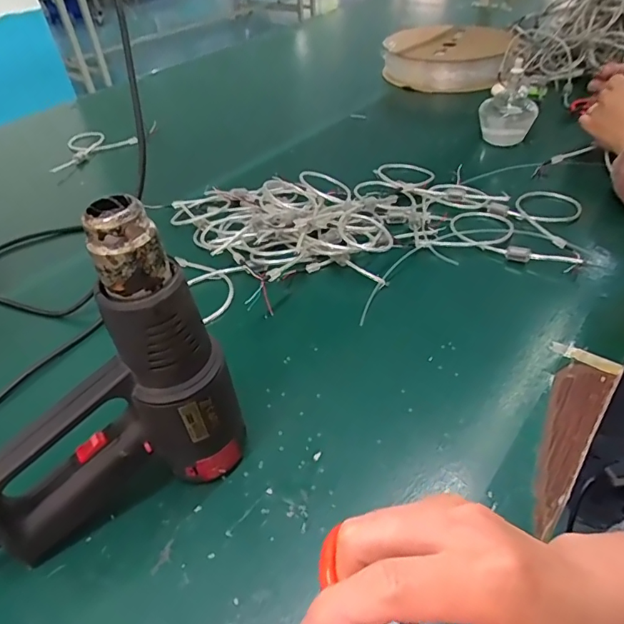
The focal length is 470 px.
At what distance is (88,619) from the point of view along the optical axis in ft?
1.023

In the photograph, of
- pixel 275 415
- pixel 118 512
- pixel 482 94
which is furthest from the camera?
pixel 482 94

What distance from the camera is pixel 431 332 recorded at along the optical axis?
0.476 metres

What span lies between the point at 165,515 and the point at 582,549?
0.279 metres

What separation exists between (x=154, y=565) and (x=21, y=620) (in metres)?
0.087

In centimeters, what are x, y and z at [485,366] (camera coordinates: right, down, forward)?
(16.4, 5.2, 44.6)

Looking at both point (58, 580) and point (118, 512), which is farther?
point (118, 512)

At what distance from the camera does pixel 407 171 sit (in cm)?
74.5

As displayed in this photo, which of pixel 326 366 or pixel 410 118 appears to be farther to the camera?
pixel 410 118

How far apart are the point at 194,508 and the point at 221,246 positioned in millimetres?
318

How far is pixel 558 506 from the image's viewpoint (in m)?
0.345

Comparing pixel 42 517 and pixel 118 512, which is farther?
pixel 118 512

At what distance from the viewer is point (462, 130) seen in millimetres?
937

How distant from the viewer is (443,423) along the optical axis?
401mm

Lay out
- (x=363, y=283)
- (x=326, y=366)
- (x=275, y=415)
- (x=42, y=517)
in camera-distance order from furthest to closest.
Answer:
(x=363, y=283) → (x=326, y=366) → (x=275, y=415) → (x=42, y=517)

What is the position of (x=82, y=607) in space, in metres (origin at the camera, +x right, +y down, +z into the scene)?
(-0.154, 0.199, 0.317)

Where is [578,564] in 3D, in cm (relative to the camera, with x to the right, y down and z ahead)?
(11.0, 10.4, 19.5)

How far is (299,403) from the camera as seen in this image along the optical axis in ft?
1.406

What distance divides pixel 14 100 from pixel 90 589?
1.740m

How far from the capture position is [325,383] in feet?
1.462

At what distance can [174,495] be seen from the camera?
36.9cm

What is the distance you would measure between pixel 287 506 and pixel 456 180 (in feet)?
1.734

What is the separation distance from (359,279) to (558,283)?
233 millimetres
